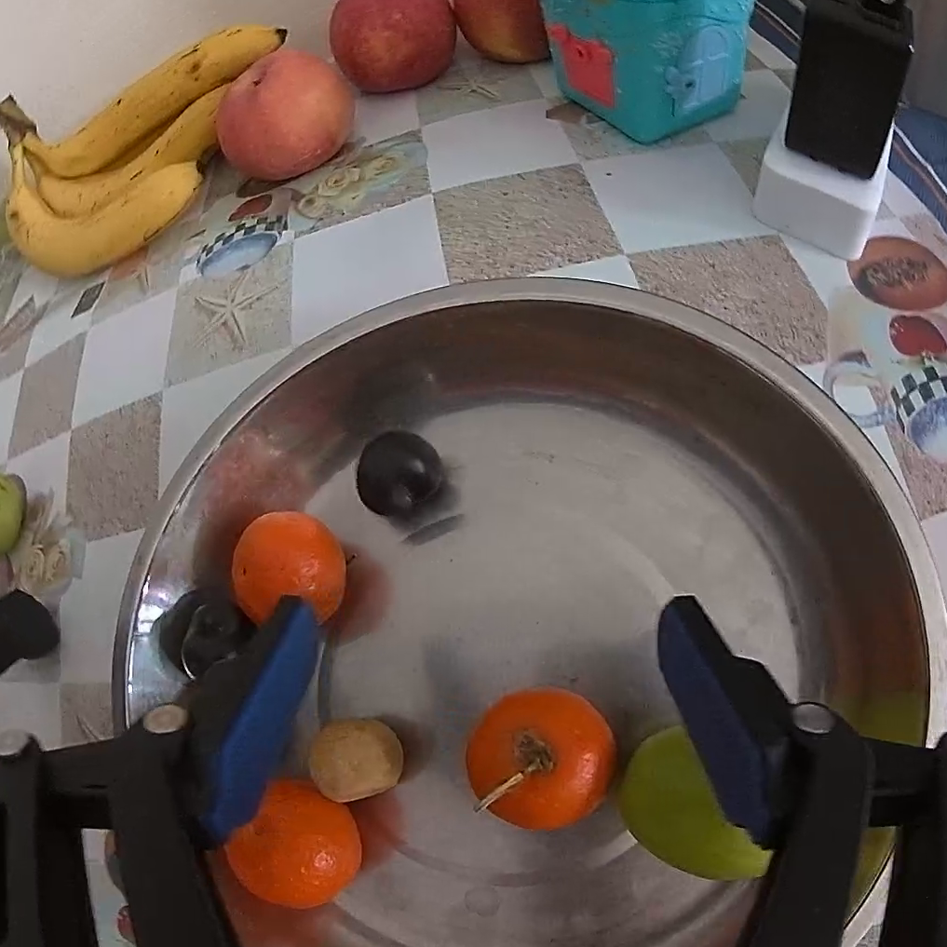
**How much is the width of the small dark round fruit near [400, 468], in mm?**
26 mm

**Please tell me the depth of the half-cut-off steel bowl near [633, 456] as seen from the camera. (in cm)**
17.0 cm

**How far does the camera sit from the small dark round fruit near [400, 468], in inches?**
6.5 in

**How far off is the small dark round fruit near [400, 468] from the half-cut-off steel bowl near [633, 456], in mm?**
70 mm

